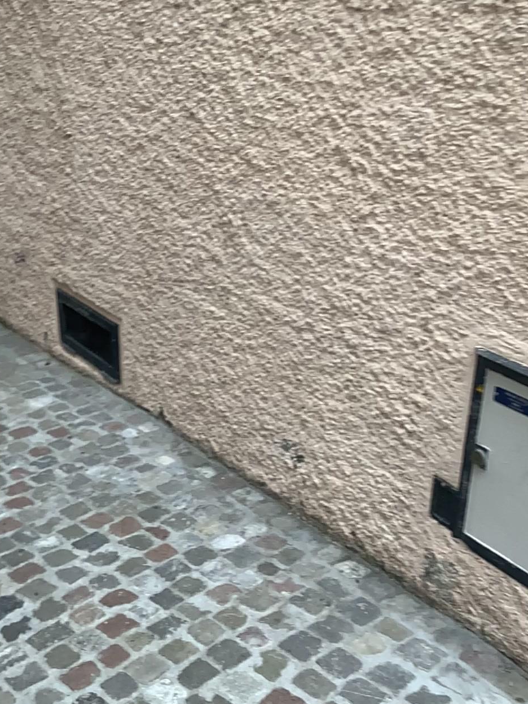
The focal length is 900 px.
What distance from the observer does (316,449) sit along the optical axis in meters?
2.84

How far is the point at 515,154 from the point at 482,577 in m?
1.07

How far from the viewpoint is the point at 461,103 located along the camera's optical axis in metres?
2.07

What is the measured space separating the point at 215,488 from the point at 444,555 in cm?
99

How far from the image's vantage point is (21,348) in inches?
176

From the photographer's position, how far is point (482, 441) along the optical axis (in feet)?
7.33

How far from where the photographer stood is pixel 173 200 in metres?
3.18

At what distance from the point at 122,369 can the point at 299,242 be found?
1291 mm

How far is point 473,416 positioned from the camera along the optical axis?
2.22m

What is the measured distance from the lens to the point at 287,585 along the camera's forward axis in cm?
260

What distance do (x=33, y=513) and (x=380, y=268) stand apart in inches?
56.6

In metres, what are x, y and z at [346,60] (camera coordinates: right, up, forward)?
(0.21, 0.75, 2.35)

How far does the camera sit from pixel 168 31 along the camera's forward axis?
9.84 feet

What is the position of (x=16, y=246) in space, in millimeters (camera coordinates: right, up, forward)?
(-1172, 497, 4241)

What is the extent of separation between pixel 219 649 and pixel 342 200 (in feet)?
4.06

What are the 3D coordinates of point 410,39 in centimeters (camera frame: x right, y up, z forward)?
(34, 74, 215)

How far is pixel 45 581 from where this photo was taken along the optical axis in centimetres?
260
